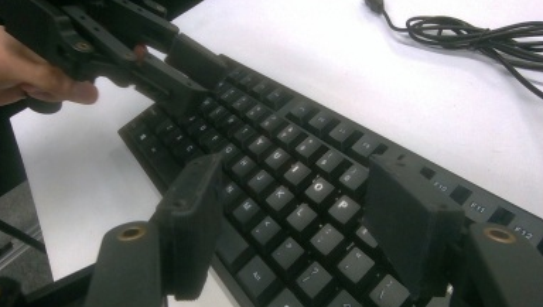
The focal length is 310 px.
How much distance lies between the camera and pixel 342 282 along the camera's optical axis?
14.8 centimetres

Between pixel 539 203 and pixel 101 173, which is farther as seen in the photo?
pixel 101 173

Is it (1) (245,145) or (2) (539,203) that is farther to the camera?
(1) (245,145)

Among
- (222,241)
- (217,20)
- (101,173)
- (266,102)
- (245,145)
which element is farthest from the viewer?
(217,20)

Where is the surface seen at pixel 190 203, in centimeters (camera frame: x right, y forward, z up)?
(-1.9, 7.1, -1.1)

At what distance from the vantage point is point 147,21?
0.213 m

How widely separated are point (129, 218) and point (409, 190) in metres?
0.214

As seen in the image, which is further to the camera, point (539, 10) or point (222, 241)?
point (539, 10)

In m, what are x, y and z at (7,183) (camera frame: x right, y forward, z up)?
(-0.978, 1.114, -0.110)

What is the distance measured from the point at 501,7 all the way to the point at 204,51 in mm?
263

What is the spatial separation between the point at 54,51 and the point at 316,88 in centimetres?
18.9

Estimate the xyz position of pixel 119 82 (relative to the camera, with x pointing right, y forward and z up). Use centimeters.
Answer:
(-9.2, 18.4, 4.3)

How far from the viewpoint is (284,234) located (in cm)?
16.9

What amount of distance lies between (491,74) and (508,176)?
0.092 m

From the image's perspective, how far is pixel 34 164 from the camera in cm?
30.8

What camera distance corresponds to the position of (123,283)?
0.053 m

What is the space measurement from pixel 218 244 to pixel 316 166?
75mm

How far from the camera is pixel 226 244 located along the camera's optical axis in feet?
0.574

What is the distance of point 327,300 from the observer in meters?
0.143

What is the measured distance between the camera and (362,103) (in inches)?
9.59

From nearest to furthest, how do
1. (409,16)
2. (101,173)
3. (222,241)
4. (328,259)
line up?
(328,259) → (222,241) → (101,173) → (409,16)

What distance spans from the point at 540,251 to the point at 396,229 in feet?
0.312

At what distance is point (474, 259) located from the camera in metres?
0.062
